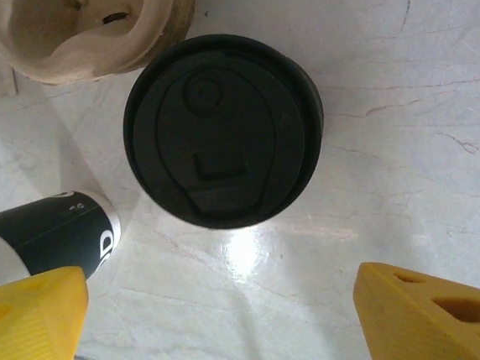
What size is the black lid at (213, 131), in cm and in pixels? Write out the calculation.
Physical span ≈ 8.4 cm
Opposite edges: (124, 131), (321, 131)
Span in pixels = 321 - 124 = 197 px
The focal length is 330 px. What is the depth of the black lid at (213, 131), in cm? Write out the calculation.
Depth = focal length · physical span / span in pixels = 330 · 8.4 / 197 = 14.1 cm
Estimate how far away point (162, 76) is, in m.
0.133
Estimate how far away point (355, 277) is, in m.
0.215
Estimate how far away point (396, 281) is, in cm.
7.6
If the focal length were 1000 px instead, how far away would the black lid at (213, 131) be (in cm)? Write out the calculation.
Depth = focal length · physical span / span in pixels = 1000 · 8.4 / 197 = 42.6 cm
